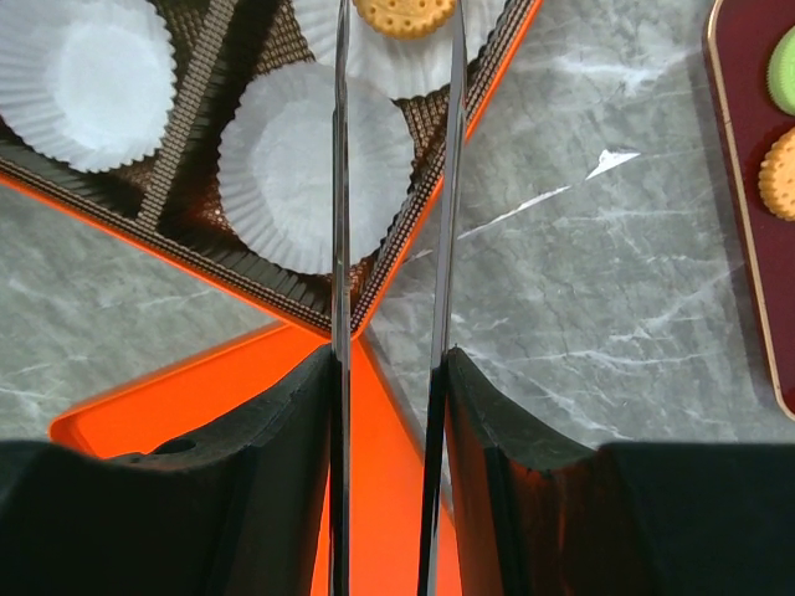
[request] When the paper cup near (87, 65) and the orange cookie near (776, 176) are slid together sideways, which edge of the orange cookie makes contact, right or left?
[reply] Left.
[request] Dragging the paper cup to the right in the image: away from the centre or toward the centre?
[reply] Toward the centre.
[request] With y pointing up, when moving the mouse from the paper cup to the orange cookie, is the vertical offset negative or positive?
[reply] Negative.
